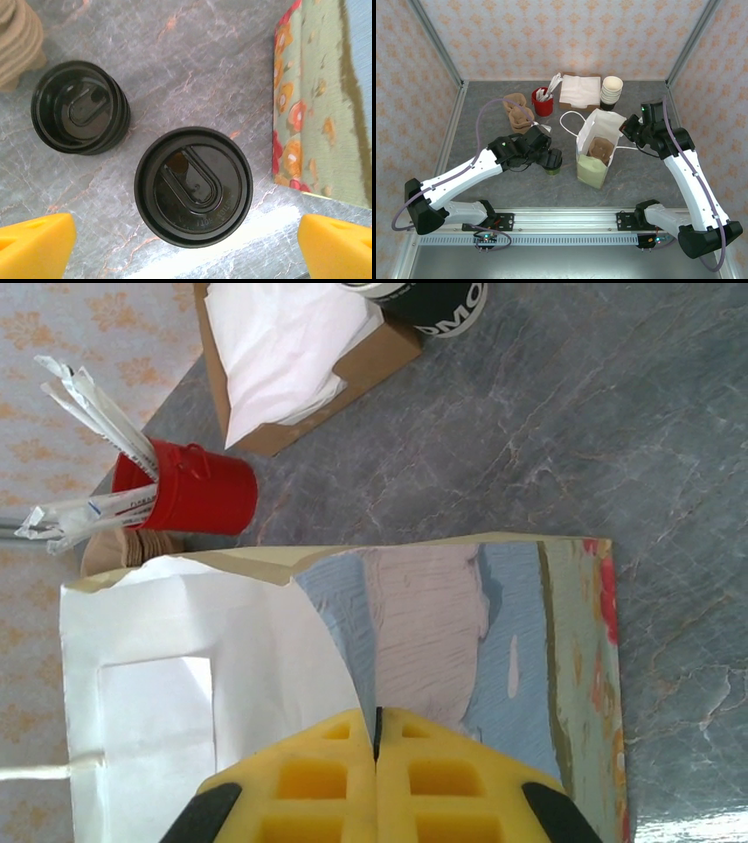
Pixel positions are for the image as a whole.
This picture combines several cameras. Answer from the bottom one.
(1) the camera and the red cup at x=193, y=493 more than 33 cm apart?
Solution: yes
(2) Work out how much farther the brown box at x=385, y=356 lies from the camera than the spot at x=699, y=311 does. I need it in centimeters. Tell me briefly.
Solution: 10.6 cm behind.
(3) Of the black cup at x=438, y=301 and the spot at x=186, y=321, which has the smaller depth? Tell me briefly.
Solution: The black cup at x=438, y=301 is the nearer one.
